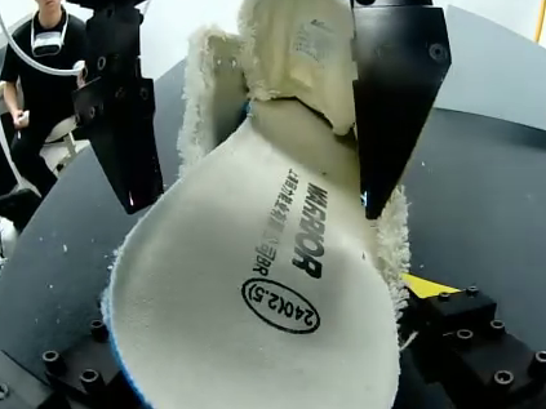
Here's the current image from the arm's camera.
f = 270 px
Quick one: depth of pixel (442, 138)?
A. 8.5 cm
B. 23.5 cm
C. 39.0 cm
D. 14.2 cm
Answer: B
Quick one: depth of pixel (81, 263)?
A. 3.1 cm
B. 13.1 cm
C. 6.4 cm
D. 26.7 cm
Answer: B
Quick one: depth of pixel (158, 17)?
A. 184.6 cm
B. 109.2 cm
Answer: B
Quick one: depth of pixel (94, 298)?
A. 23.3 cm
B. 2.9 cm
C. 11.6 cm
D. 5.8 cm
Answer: C
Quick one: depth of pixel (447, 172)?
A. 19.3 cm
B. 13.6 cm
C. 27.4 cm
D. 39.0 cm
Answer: A
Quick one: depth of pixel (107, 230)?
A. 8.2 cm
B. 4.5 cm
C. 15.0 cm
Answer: C
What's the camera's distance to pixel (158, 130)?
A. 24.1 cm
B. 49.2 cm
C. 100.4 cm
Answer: A
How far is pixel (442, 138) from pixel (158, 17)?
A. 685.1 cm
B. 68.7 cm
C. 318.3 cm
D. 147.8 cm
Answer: D
